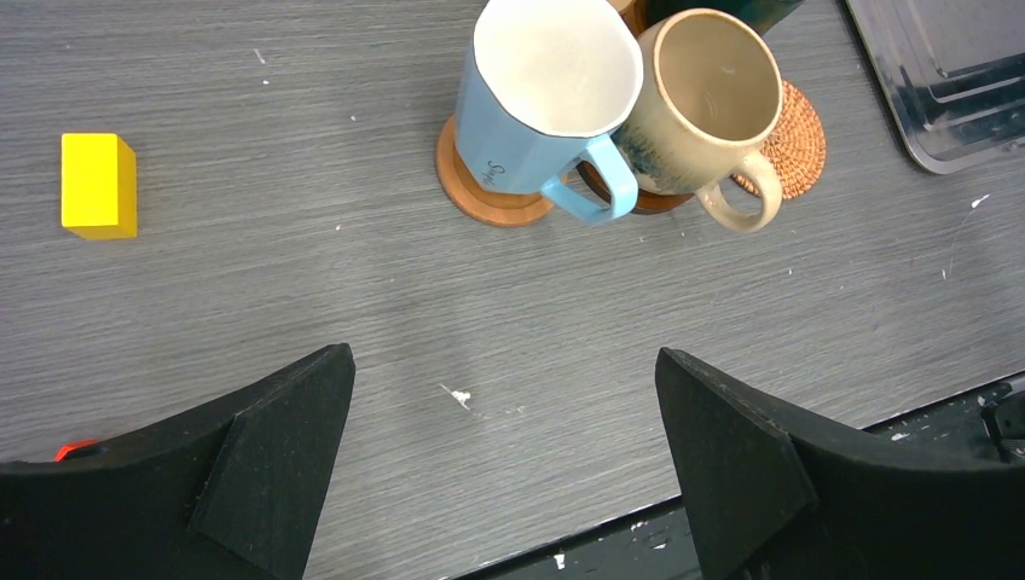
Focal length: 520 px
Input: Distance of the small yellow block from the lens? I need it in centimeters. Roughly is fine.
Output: 27 centimetres.
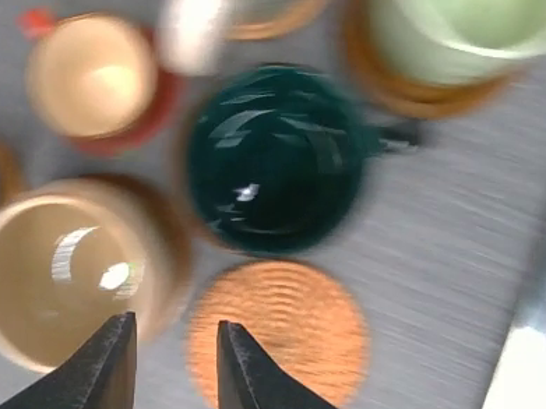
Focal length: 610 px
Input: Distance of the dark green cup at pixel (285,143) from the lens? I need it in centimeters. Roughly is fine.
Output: 32 centimetres.
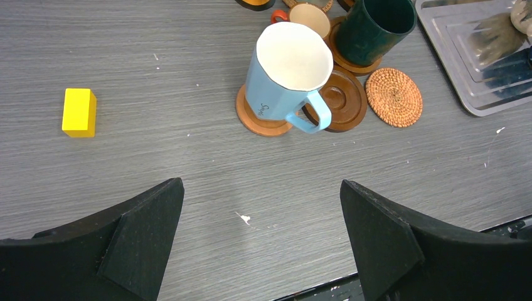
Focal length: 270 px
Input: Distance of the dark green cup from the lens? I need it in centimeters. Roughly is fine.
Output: 39 centimetres.
